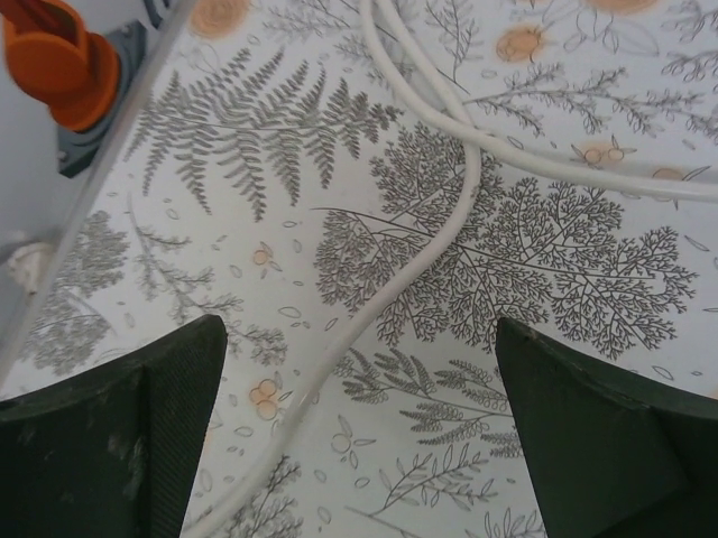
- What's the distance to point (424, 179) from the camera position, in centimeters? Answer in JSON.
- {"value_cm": 20.7}
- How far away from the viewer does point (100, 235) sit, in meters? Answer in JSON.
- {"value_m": 0.245}
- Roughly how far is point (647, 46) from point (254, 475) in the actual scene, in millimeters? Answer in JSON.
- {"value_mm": 262}
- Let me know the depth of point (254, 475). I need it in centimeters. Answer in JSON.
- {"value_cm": 19.4}
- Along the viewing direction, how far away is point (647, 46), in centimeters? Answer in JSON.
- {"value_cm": 19.7}
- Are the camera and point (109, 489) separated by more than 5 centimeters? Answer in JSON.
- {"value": true}
